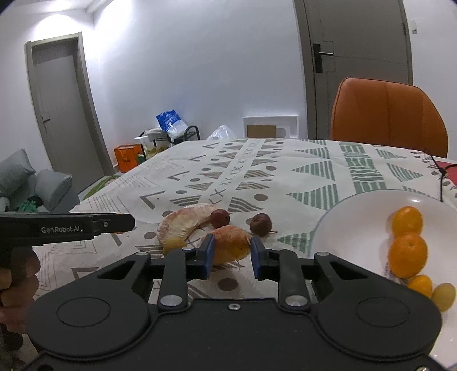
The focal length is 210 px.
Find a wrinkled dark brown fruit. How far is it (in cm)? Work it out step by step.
Pixel: (219, 218)
Opposite edges: (210, 221), (229, 214)
Apparent span = sqrt((229 - 210)**2 + (221 - 214)**2) = 20 px
True span ~ 2.4 cm
Depth = focal length * true span / apparent span = 210 * 2.4 / 20 = 25.2 cm
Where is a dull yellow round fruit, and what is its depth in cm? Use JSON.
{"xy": [173, 242], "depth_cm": 21.6}
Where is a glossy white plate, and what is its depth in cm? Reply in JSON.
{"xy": [354, 231], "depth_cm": 19.0}
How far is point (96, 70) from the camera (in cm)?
199.6
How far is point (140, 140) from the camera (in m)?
1.97
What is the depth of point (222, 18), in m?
1.35
